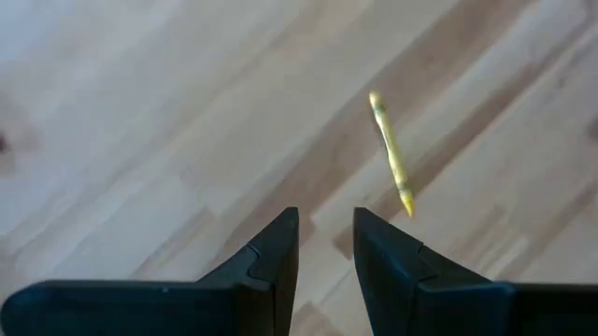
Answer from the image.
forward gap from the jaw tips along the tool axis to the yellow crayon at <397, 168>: 11.6 centimetres
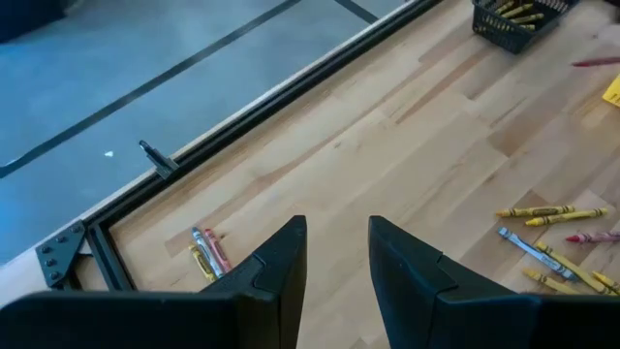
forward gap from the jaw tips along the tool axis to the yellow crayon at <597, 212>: 23.1 centimetres
